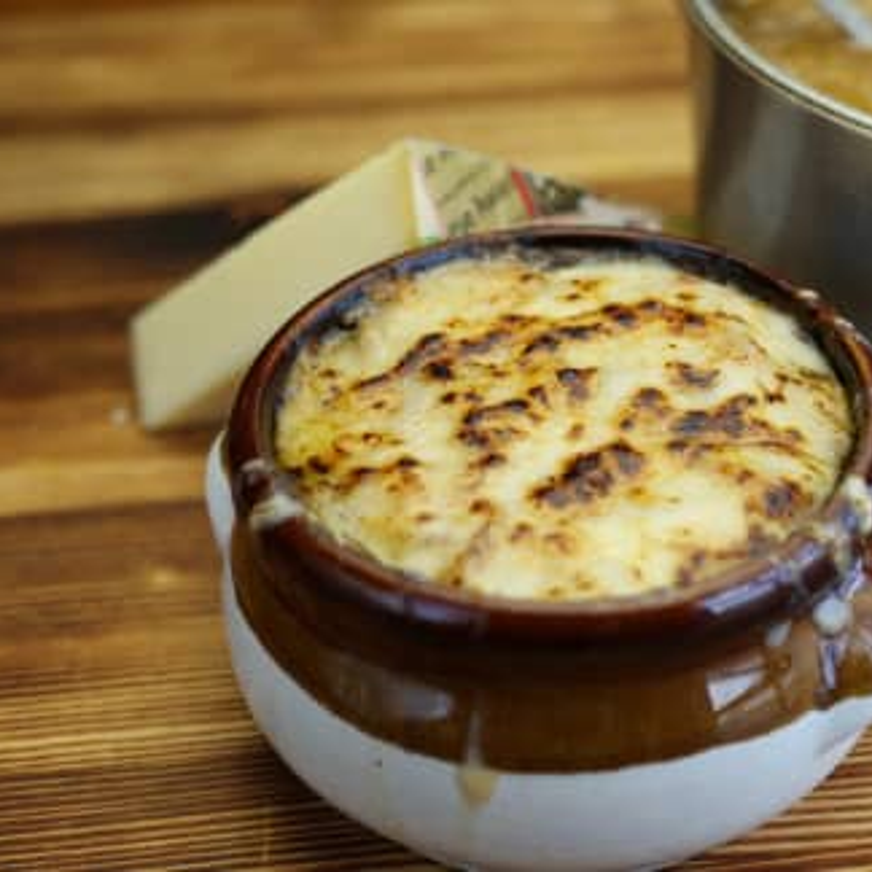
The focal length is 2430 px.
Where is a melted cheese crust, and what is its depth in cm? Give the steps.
Location: (563, 429)
Opposite edges: (278, 423), (849, 429)
Apparent size = √((849 − 278)² + (429 − 423)²) = 571 px
Physical size ≈ 10.0 cm
Distance = focal length × physical size ÷ apparent size = 2430 × 10.0 ÷ 571 = 42.6 cm
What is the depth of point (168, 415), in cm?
55.2
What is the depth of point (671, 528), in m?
0.407
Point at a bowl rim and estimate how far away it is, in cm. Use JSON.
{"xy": [569, 620], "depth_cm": 38.4}
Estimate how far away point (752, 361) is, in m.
0.443
